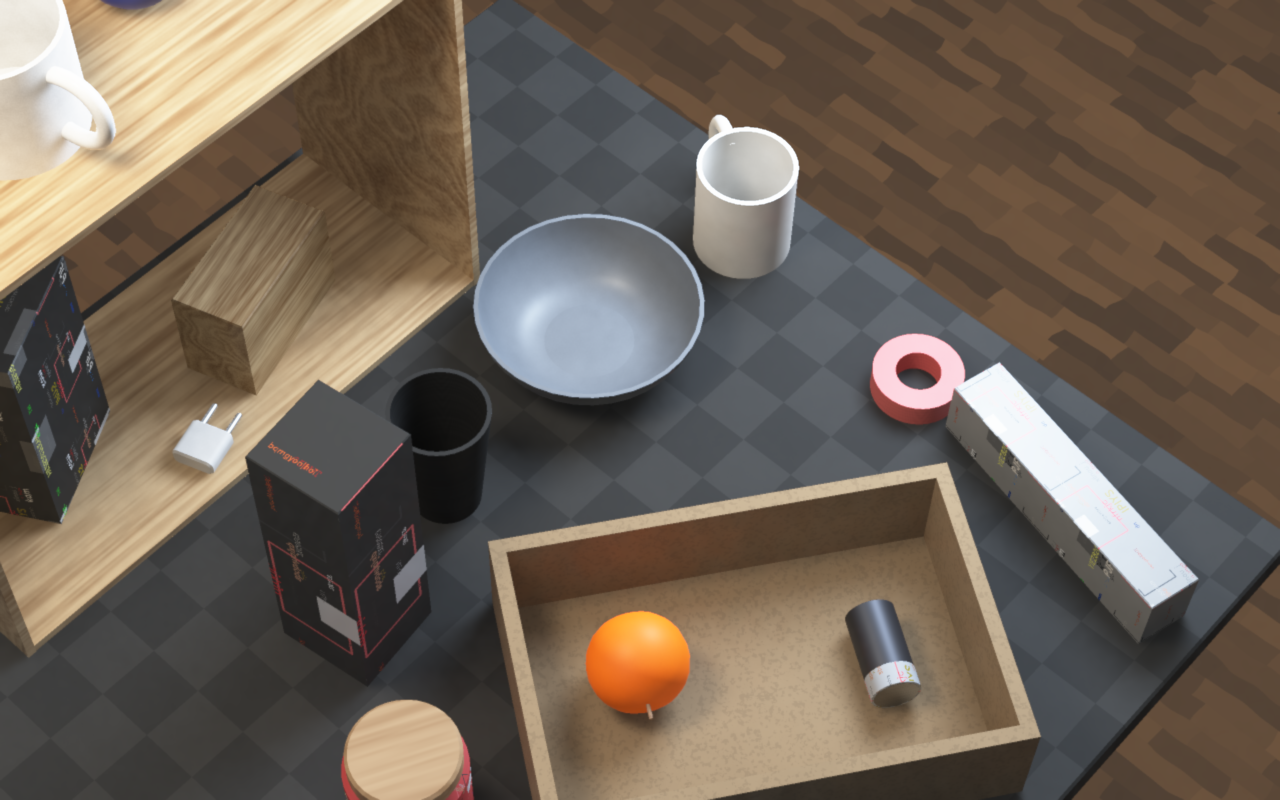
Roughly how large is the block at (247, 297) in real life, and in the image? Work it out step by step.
True size ≈ 13.9 cm
Edge pixels: (197, 371), (310, 206)
Size in pixels = √((310 − 197)² + (371 − 206)²) = 200 px
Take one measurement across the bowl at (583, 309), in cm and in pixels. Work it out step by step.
True size ≈ 15.9 cm
Edge pixels: (474, 309), (703, 309)
Size in pixels = 703 − 474 = 229 px
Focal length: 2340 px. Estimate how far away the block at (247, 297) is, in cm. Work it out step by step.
Distance from the camera = focal length × true size / size in pixels = 2340 × 13.9 / 200 = 162.6 cm
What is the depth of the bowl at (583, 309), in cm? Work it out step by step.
Distance from the camera = focal length × true size / size in pixels = 2340 × 15.9 / 229 = 162.5 cm
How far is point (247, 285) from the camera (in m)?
1.57
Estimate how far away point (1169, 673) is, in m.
1.51
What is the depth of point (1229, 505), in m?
1.58
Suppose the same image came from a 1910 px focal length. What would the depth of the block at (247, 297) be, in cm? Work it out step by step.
Distance from the camera = focal length × true size / size in pixels = 1910 × 13.9 / 200 = 132.7 cm
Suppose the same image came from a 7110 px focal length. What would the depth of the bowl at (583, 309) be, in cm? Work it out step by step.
Distance from the camera = focal length × true size / size in pixels = 7110 × 15.9 / 229 = 493.7 cm
